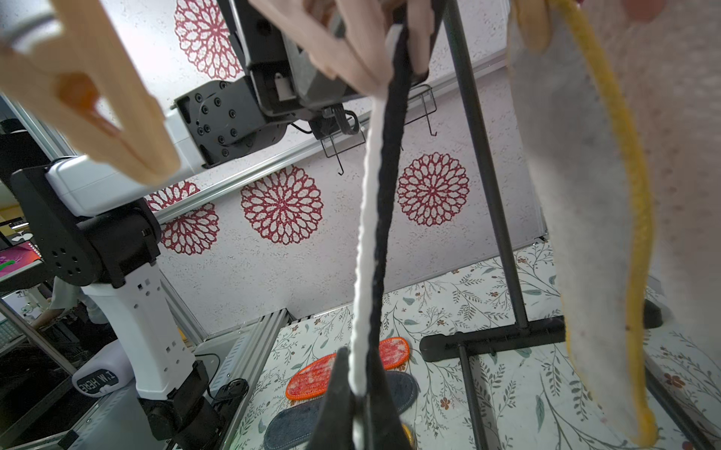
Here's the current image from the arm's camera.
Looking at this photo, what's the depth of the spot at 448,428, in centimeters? 32.8
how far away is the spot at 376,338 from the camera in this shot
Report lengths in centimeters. 7.9
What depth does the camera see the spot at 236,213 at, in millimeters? 659
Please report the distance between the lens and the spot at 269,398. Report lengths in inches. 19.3
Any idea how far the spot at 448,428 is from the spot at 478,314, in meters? 0.192
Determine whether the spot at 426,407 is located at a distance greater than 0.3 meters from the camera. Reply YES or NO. YES
